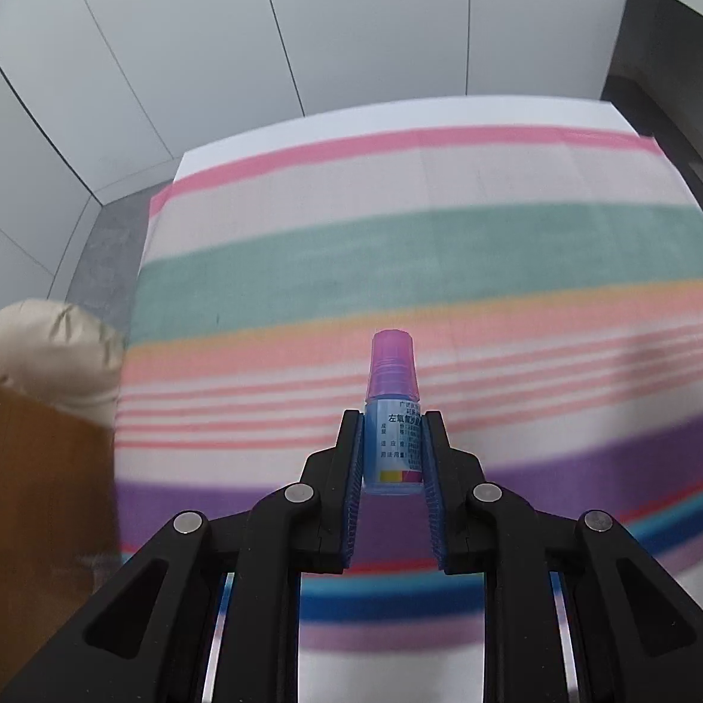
- the small blue eye-drop bottle width (real): 1.8 cm
- camera depth of the striped cloth: 24.7 cm
- the small blue eye-drop bottle depth from viewpoint: 11.4 cm
